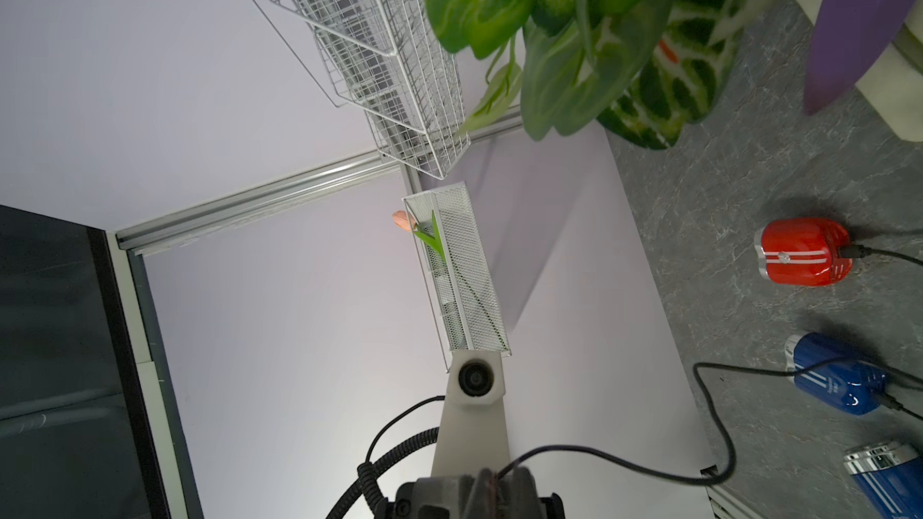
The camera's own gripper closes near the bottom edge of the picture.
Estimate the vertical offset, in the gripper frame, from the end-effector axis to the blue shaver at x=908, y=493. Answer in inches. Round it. Down by 6in.
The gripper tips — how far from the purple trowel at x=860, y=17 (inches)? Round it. 13in.
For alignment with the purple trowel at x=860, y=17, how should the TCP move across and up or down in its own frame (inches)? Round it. Right by 9in and up by 5in.
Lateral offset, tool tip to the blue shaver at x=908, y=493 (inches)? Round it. Right by 12in.
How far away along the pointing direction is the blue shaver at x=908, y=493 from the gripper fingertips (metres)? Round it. 0.11m.
